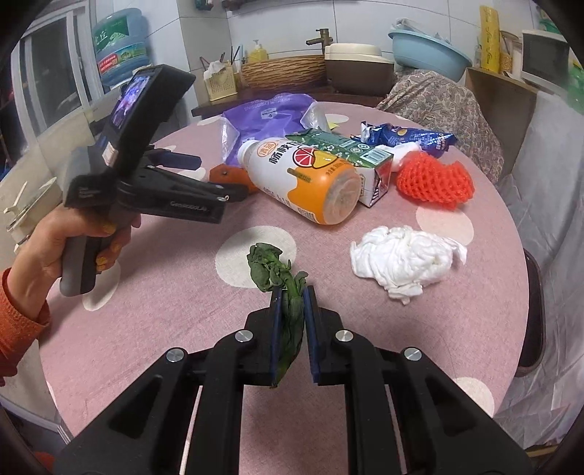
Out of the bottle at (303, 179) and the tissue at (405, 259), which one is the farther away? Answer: The bottle.
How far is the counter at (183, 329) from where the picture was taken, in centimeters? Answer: 14.5 cm.
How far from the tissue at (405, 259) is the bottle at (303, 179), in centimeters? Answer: 9.5 cm.
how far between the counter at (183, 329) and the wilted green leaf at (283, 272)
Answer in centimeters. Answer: 9.2 cm.
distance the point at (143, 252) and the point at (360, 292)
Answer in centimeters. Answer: 22.1 cm.
